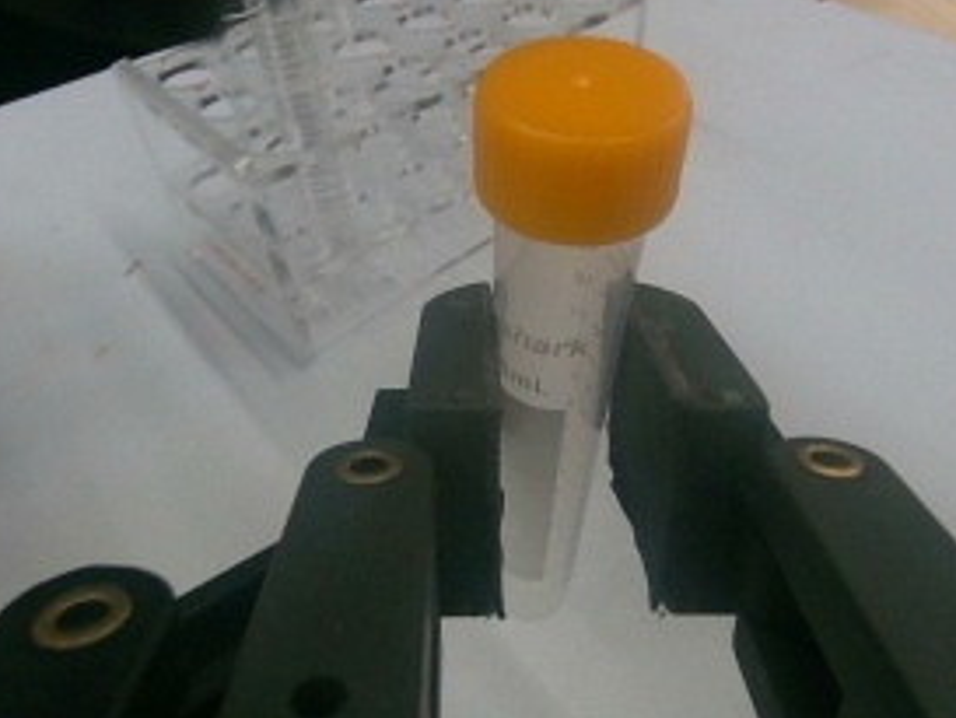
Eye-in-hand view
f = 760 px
Prompt: will need to grip the orange cap near 579,96, how wide is it
Tell me briefly.
Response: roughly 18 mm

Prompt: Report the depth value at the orange cap near 579,96. Tell me briefly.
Response: 65 mm.

